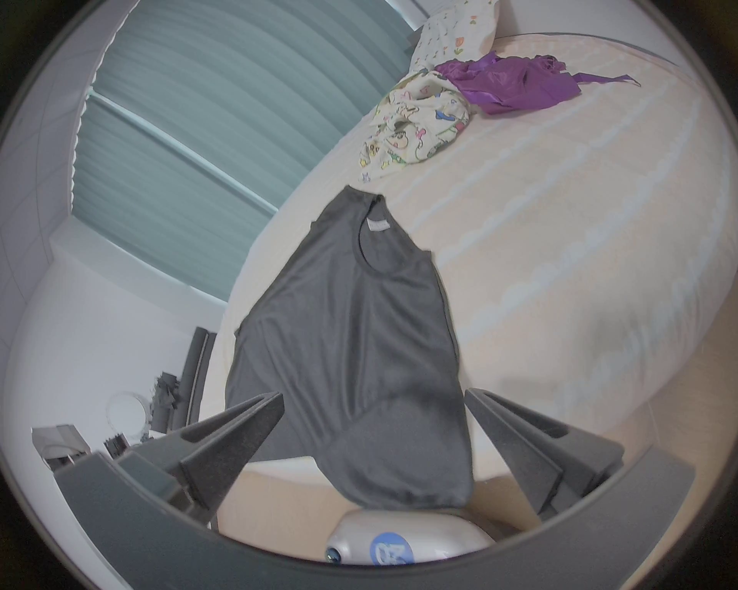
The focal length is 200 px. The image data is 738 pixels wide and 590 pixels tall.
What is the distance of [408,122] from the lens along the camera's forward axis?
284 mm

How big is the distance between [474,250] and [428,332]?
88 millimetres

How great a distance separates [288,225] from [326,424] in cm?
77.7

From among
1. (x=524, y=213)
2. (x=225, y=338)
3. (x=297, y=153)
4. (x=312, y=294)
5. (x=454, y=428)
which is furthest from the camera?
(x=297, y=153)

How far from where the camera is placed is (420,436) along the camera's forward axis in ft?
0.431

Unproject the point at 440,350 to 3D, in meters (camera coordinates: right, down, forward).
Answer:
(0.057, 0.044, 0.151)

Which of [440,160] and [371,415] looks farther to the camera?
[440,160]

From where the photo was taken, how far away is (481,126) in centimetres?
23.2

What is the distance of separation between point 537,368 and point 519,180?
0.185 metres

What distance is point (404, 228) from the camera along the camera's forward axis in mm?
253

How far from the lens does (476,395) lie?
0.266 feet

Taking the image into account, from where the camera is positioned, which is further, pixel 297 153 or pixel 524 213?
pixel 297 153

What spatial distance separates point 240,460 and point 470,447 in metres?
0.140

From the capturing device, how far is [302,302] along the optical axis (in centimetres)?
35.6

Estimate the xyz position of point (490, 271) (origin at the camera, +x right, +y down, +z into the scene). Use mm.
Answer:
(103, -20, 153)

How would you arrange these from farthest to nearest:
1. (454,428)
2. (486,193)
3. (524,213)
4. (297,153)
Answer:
(297,153), (486,193), (524,213), (454,428)

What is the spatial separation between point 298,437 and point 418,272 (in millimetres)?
255

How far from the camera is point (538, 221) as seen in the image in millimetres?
135

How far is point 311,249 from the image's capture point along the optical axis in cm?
42.9

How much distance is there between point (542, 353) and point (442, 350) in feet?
0.243

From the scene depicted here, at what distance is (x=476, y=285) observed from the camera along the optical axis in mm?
157

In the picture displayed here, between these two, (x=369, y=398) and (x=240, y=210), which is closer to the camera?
(x=369, y=398)

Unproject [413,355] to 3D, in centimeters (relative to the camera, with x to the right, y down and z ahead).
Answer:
(3.8, 5.3, 16.7)
